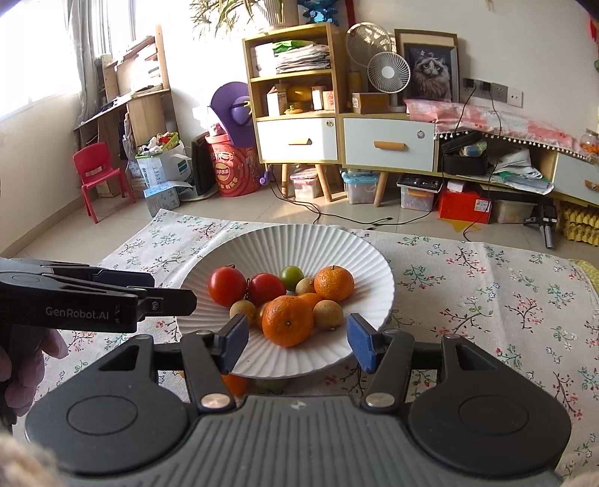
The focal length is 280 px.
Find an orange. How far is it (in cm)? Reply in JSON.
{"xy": [288, 320], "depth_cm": 20.8}
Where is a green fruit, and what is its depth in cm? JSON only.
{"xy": [292, 274], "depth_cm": 28.8}
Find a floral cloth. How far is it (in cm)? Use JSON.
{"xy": [527, 306], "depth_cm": 22.7}
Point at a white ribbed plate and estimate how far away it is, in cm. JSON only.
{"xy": [310, 247], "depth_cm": 32.5}
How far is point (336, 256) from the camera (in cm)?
30.8
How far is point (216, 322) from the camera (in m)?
0.25
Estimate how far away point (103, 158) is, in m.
1.59
